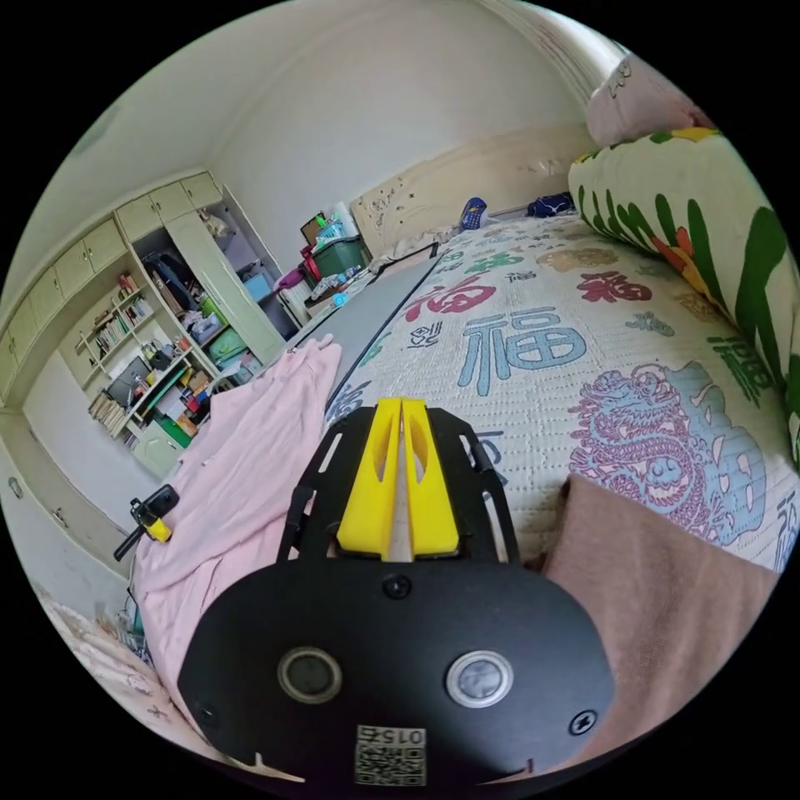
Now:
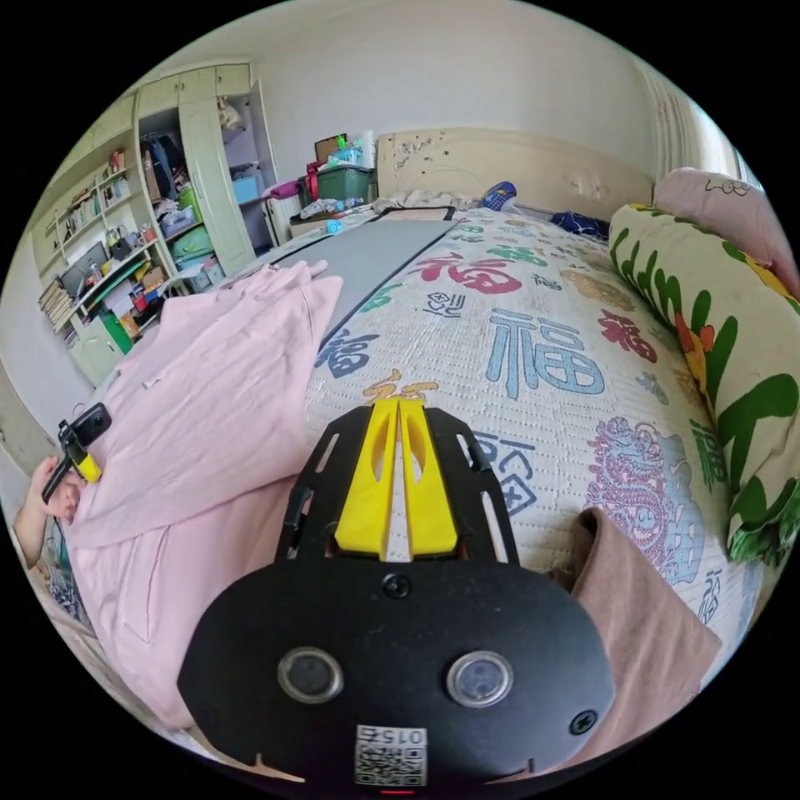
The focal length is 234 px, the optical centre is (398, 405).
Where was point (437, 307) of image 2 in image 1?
[418, 340]
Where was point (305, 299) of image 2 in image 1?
[312, 369]
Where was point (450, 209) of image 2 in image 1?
[434, 246]
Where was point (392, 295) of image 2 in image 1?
[384, 343]
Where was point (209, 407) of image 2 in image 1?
[251, 468]
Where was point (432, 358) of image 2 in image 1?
[411, 385]
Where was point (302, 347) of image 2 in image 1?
[310, 406]
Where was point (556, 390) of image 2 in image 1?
[530, 372]
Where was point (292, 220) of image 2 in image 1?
[307, 303]
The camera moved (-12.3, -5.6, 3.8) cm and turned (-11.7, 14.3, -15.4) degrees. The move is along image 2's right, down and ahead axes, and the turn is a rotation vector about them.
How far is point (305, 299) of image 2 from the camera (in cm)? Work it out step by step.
Same point in image 1: (312, 369)
Lens distortion: too large to triangulate
Depth by eye ≈ 48.4 cm
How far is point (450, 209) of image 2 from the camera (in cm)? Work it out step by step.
Same point in image 1: (434, 246)
Lens distortion: too large to triangulate
Depth by eye ≈ 163.1 cm
